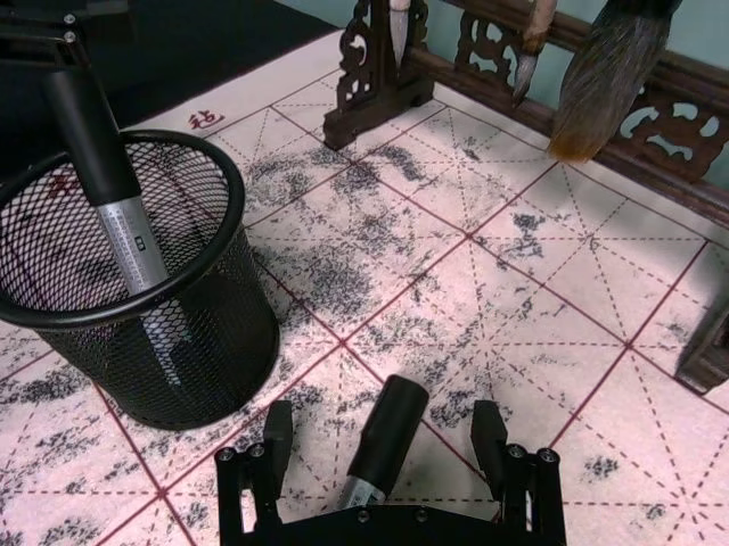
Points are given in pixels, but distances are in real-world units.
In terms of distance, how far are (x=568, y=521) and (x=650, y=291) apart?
5.08 inches

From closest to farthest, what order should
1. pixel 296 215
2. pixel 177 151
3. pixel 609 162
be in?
pixel 177 151, pixel 609 162, pixel 296 215

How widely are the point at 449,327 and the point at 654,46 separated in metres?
0.142

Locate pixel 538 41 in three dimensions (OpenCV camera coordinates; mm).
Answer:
(81, -106, 203)

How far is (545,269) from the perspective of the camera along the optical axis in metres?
0.245

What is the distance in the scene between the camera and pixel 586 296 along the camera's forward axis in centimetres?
23.4

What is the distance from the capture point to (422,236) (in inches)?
10.30

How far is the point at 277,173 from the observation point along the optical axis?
0.299 m

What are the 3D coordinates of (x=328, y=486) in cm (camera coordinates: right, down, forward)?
(-1.4, 8.7, 18.1)

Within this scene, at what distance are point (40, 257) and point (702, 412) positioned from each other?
281 mm

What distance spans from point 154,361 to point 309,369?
0.255 feet

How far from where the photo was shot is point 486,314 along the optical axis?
8.98 inches

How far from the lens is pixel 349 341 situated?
221mm

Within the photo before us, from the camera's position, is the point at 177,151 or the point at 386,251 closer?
the point at 177,151

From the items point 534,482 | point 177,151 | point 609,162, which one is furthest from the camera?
point 609,162

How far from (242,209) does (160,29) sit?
38.6 centimetres

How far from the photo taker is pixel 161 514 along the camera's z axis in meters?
0.175

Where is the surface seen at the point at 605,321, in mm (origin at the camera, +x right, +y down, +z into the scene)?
(122, 24, 224)

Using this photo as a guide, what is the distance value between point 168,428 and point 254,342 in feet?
0.176

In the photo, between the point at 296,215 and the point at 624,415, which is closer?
the point at 624,415

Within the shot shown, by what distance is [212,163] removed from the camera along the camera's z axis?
17.0 centimetres

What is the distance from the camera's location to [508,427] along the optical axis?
0.635 ft

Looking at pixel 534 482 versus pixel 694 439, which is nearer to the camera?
pixel 534 482
